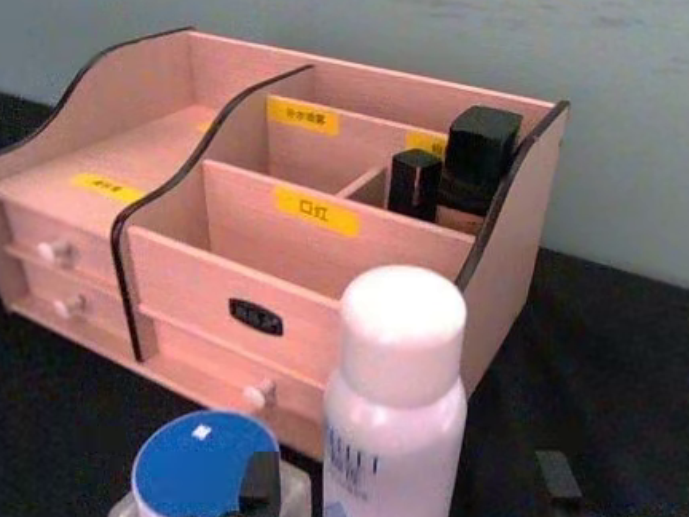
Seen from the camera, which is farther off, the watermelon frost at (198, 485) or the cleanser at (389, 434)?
It would be the watermelon frost.
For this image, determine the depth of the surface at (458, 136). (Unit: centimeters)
The depth is 28.0 centimeters.
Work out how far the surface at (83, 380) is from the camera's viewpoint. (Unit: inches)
The surface at (83, 380) sits about 13.8 inches away.
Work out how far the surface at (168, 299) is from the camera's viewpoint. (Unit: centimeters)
31.9 centimeters.
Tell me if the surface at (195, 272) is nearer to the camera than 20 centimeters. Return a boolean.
False
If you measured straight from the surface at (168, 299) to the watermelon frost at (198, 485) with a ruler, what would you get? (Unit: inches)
About 4.6 inches, straight-line.
